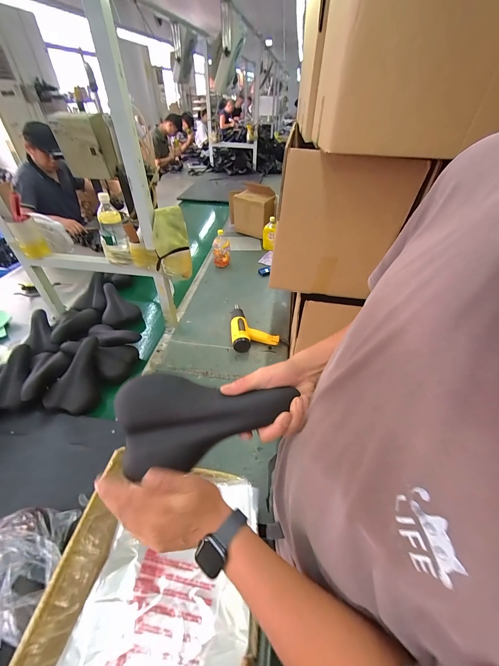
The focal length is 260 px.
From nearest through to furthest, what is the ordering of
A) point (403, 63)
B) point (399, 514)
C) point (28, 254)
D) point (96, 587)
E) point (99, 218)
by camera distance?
point (399, 514) → point (403, 63) → point (96, 587) → point (99, 218) → point (28, 254)

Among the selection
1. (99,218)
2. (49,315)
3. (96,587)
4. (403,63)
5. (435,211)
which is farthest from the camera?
(49,315)

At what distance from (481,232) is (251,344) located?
0.880 m

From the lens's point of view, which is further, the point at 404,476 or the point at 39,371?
the point at 39,371

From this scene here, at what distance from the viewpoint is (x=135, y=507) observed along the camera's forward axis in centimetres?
32.8

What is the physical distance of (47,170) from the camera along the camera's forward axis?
1.819 meters

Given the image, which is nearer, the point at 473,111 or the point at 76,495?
the point at 473,111

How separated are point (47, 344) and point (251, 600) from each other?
106.6 cm

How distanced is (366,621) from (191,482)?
230 mm

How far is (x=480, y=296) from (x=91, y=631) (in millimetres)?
735

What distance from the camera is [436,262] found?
0.721ft

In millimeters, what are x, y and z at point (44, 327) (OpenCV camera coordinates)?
(-829, -21, 1053)

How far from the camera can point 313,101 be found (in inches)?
24.91

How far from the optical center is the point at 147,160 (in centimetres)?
193.9

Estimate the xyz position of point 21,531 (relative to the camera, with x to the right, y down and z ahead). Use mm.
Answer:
(-460, 399, 524)

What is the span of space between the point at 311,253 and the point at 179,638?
0.831 metres

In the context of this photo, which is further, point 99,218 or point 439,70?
point 99,218

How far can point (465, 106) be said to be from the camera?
41.1 cm

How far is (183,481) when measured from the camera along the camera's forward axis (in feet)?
1.114

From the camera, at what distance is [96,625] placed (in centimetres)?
45.3

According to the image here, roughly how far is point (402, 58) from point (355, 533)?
614 mm

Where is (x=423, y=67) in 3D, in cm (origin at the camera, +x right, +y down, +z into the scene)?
(26.0, -39.7, 39.0)

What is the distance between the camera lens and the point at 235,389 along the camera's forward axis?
372 millimetres
